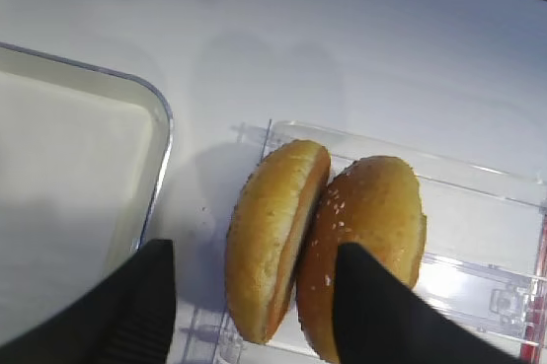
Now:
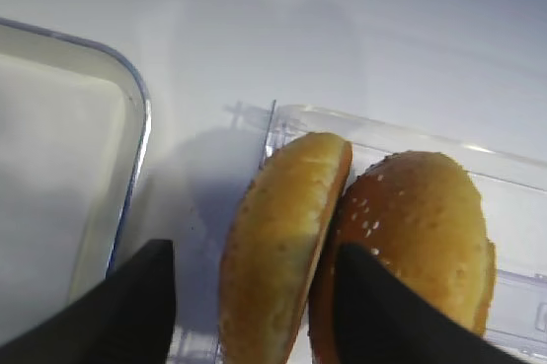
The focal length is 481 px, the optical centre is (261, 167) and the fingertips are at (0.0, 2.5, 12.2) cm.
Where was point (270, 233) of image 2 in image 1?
[262, 205]
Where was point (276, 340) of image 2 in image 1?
[267, 282]
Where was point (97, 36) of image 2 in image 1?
[130, 68]
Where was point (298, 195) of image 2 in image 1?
[283, 180]
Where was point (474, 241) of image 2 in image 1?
[410, 212]
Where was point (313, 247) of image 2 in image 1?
[294, 215]
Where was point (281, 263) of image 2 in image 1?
[270, 226]
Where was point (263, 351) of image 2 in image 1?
[256, 292]
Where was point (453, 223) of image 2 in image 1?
[396, 200]
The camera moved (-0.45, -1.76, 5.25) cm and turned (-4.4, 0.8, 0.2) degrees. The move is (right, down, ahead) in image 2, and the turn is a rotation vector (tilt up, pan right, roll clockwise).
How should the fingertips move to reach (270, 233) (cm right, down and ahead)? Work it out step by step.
Match in image 1: (262, 205)
Lens distortion: small
With the camera's turn undone = (262, 205) rotated by (4.4, -0.8, -0.2) degrees = (255, 168)
Parallax in y = 168 - 233 = -65 px
Pixels from centre = 168 - 167 = 1 px
Depth = (focal length × move down - pixels from centre × move ahead) / parallax = (481 × (-1.76) - 1 × 5.25) / (-65) = (-846.56 - 5.25) / (-65) = -851.81 / (-65) = 13.1 cm
Right of the camera = (x - centre x) × depth / focal length = (270 - 261) × 13.1 / 481 = 0.2 cm
Down from the camera = (y - centre y) × depth / focal length = (233 - 167) × 13.1 / 481 = 1.8 cm
Offset = (right, down, depth) - fingertips = (0.2, 1.8, 13.1) - (0.0, 2.5, 12.2) = (0.2, -0.7, 0.9) cm
Between the fingers? maybe
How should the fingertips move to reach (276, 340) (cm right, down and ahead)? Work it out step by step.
Match in image 1: (267, 282)
Lens distortion: small
With the camera's turn undone = (267, 282) rotated by (4.4, -0.8, -0.2) degrees = (261, 244)
Parallax in y = 244 - 340 = -96 px
Pixels from centre = 244 - 167 = 77 px
Depth = (focal length × move down - pixels from centre × move ahead) / parallax = (481 × (-1.76) - 77 × 5.25) / (-96) = (-846.56 - 404.25) / (-96) = -1250.81 / (-96) = 13.0 cm
Right of the camera = (x - centre x) × depth / focal length = (276 - 261) × 13.0 / 481 = 0.4 cm
Down from the camera = (y - centre y) × depth / focal length = (340 - 167) × 13.0 / 481 = 4.7 cm
Offset = (right, down, depth) - fingertips = (0.4, 4.7, 13.0) - (0.0, 2.5, 12.2) = (0.4, 2.2, 0.8) cm
Between the fingers? no
